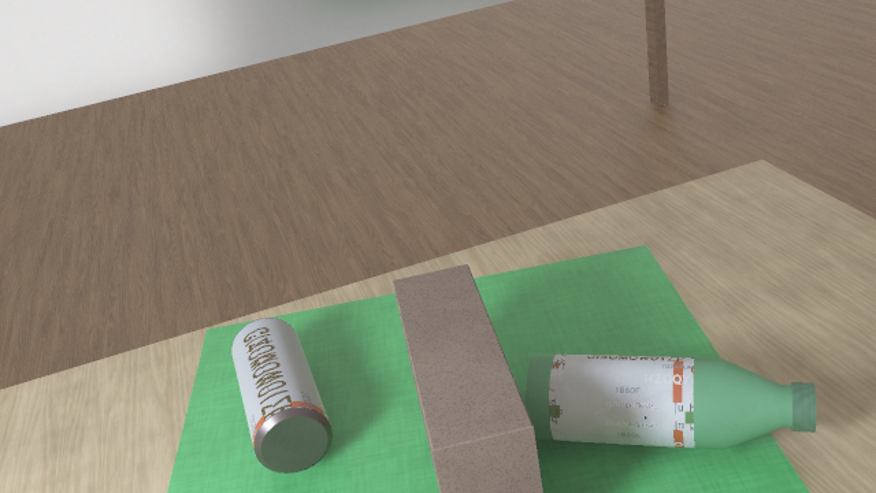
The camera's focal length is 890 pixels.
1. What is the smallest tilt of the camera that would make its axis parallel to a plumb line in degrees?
approx. 62 deg
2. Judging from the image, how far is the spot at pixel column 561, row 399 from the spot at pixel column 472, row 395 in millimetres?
approx. 85 mm
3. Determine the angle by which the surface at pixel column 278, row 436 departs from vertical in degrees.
approx. 0 deg
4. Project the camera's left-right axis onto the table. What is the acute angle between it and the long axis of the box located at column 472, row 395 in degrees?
approx. 81 deg
